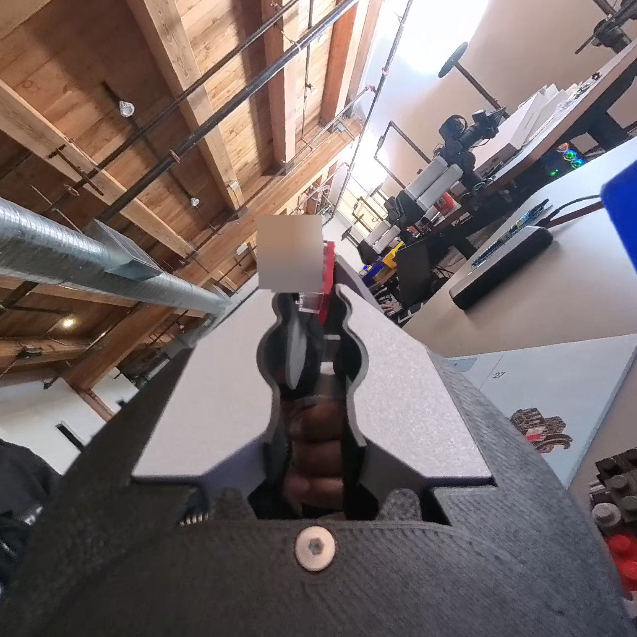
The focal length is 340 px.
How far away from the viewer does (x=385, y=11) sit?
4.182 m

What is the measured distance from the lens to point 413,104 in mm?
4801

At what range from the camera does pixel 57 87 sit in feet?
8.092

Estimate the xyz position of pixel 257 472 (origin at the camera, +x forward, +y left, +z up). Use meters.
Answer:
(0.071, 0.013, -0.033)

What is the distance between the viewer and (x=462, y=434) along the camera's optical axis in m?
0.073

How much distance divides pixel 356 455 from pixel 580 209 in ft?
1.570

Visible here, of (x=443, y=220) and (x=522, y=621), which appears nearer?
(x=522, y=621)

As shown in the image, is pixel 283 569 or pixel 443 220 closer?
pixel 283 569

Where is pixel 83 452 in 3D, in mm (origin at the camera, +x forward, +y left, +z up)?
(67, 47, -27)

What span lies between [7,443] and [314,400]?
33.4 cm

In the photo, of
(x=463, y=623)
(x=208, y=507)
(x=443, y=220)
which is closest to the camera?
(x=463, y=623)

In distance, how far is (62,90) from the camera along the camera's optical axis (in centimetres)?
251.0

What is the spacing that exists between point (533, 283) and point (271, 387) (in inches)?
14.14

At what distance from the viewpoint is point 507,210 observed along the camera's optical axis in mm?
1188

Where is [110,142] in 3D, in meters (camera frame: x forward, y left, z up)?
(3.163, 1.945, 1.645)

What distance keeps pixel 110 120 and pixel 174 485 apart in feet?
12.672

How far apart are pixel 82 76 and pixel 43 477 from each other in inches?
131.07

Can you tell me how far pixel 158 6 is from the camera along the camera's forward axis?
226.7 centimetres

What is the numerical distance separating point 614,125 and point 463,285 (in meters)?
1.159

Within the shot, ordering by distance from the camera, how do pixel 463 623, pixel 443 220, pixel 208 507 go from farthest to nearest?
pixel 443 220, pixel 208 507, pixel 463 623

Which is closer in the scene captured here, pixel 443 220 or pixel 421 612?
pixel 421 612

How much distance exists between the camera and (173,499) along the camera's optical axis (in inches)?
2.37

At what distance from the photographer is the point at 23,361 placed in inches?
164.29
